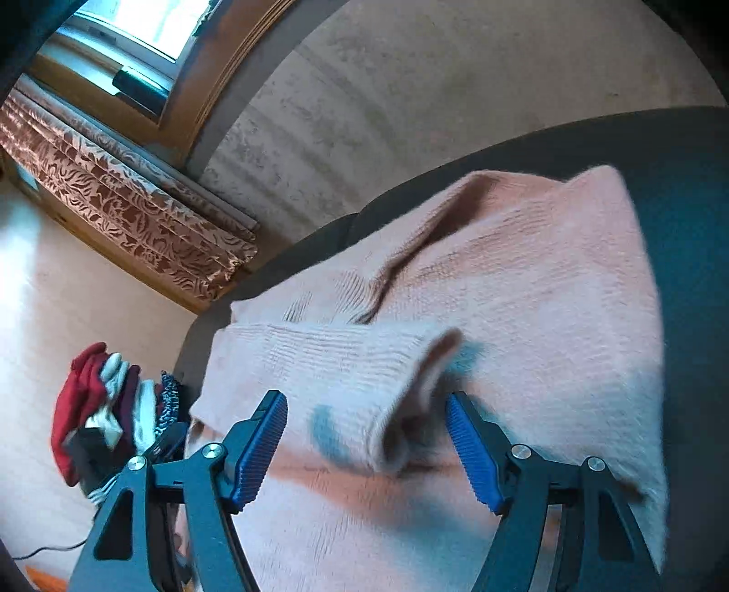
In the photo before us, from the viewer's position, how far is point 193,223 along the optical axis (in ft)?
1.707

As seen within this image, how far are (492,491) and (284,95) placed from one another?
1.873 feet

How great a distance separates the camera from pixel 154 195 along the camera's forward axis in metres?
0.436

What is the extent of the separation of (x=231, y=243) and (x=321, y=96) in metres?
0.397

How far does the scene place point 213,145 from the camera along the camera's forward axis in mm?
472

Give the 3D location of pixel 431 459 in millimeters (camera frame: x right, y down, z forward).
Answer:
(34, 72, 123)

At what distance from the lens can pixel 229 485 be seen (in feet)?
0.208

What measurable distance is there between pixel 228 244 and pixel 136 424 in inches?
17.87

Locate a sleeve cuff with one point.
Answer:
[410, 378]

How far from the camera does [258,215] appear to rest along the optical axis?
0.665 m

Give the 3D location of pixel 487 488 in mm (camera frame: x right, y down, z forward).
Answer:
(38, 53, 67)

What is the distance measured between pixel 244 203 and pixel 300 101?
33.0 centimetres

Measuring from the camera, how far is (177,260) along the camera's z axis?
629mm

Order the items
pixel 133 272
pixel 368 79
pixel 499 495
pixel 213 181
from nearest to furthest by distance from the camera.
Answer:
pixel 499 495 → pixel 368 79 → pixel 213 181 → pixel 133 272

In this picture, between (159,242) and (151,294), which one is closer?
(159,242)

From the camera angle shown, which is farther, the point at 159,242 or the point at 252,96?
the point at 159,242

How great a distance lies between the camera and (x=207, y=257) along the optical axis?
631 mm

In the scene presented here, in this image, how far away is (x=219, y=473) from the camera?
0.068 metres

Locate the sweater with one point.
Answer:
(524, 292)
